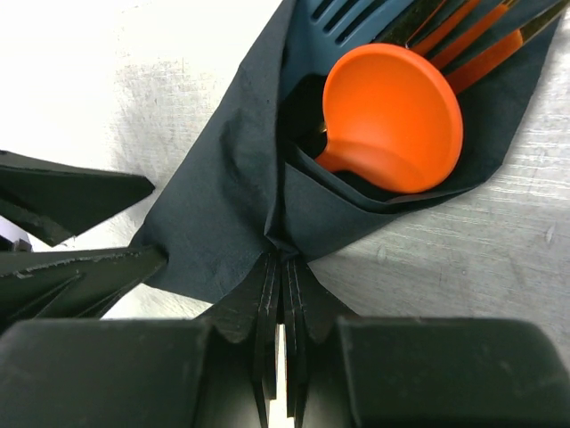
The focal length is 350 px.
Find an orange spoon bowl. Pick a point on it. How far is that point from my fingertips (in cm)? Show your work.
Where the fingertips would meet: at (276, 257), depth: about 14.9 cm
Orange spoon bowl: at (394, 122), depth: about 8.6 cm
Ahead = object depth - fingertip depth = 8.6 - 14.9 = -6.3 cm
Right of the fingertips: about 3.0 cm
Down from the fingertips: about -4.1 cm
Straight-line distance = sqrt(ahead^2 + right^2 + down^2) = sqrt((-6.3)^2 + 3.0^2 + (-4.1)^2) = 8.1 cm
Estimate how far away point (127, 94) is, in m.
0.208
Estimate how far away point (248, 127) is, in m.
0.118
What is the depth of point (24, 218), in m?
0.198
